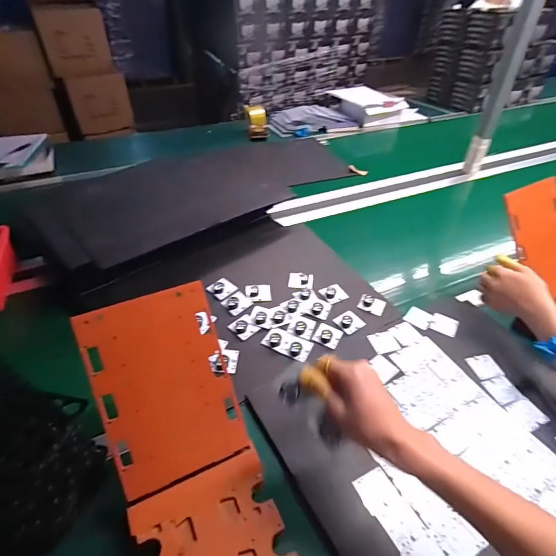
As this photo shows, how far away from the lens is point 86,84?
6.735 feet

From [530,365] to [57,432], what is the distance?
0.739m

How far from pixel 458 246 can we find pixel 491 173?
0.320 m

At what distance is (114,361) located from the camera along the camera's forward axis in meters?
0.448

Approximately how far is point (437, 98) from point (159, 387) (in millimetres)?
1851

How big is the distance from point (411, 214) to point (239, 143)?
797 mm

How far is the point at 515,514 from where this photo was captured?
0.335m

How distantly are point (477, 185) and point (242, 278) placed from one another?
1.067 metres

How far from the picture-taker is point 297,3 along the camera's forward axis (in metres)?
1.987

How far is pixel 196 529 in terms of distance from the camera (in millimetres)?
433

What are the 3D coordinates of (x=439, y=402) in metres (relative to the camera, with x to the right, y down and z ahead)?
(0.259, 0.200, 0.591)

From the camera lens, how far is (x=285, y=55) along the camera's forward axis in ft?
7.083

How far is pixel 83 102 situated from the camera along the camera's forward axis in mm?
2115

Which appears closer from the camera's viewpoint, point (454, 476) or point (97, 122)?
point (454, 476)

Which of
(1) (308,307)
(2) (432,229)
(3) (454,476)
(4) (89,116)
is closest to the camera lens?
(3) (454,476)

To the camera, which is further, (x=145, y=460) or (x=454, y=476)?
(x=145, y=460)

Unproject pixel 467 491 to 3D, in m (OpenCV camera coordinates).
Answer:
(0.181, 0.204, 0.351)

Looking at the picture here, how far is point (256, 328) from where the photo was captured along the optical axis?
69.2 cm

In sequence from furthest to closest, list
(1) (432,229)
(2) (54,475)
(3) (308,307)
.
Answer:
(1) (432,229)
(3) (308,307)
(2) (54,475)

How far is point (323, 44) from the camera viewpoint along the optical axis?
2.218 meters

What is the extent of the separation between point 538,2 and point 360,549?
1233mm

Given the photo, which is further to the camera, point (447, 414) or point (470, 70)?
point (470, 70)

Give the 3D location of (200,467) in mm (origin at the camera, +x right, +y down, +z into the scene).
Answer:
(-99, 243, 472)
